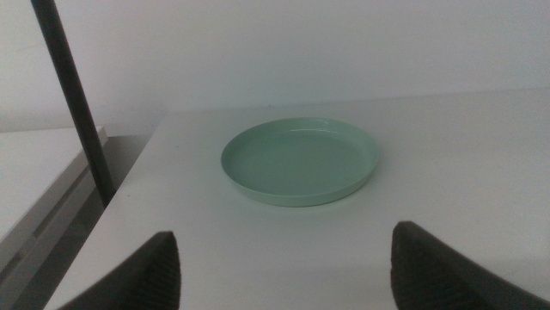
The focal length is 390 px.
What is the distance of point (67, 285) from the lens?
338 mm

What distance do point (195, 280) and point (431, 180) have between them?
0.272 m

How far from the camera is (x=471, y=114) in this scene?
0.570 m

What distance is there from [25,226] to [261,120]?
1.112 ft

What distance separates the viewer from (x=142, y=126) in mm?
674

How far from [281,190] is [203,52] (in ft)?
0.952

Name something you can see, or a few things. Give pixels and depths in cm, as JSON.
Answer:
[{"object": "dark post", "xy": [73, 103], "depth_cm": 40.0}]

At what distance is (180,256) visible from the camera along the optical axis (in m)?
0.357

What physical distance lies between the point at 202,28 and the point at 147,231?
1.087ft

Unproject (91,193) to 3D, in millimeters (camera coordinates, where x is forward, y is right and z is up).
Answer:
(555, -260, -54)

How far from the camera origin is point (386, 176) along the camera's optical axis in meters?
0.443

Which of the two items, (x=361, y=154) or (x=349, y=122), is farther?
(x=349, y=122)

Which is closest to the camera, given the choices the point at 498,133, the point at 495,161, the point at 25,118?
the point at 495,161

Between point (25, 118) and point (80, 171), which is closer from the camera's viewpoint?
point (80, 171)

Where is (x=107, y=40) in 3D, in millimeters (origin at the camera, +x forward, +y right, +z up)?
(599, -255, 175)

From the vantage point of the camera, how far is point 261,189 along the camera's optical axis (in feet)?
1.431

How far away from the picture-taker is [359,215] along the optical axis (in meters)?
0.387

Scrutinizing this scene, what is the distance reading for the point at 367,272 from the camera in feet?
1.056
